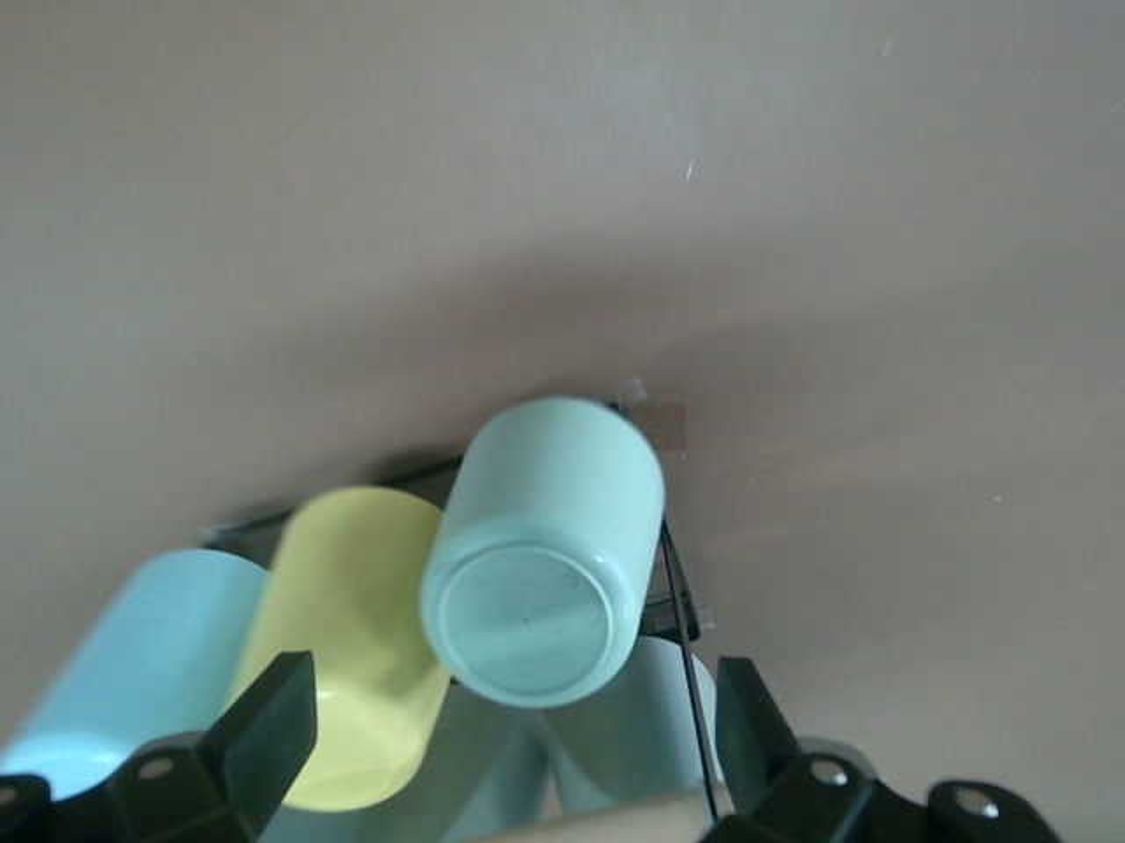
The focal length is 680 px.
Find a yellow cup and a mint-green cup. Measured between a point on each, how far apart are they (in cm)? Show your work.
Yellow cup: at (341, 592), depth ≈ 20.7 cm
Mint-green cup: at (545, 545), depth ≈ 16.8 cm
Offset across the image ≈ 6.7 cm
Depth offset = 20.7 - 16.8 = 3.9 cm
Straight-line distance = sqrt(offset across the image^2 + depth offset^2) = sqrt(6.7^2 + 3.9^2) = 7.8 cm
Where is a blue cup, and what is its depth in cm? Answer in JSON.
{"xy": [150, 675], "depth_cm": 21.8}
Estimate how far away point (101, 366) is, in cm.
32.3
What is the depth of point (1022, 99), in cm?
27.7
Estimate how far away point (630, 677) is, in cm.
26.3
